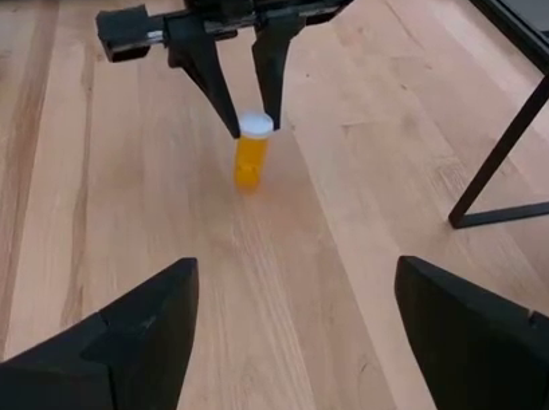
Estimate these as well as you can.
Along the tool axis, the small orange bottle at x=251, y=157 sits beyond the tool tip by 23 centimetres.
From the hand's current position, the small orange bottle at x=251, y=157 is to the left.
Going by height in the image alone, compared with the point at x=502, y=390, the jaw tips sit higher.
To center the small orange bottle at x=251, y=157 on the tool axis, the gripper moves 1 centimetre left and 3 centimetres down.
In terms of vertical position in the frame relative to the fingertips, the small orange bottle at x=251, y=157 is further up.
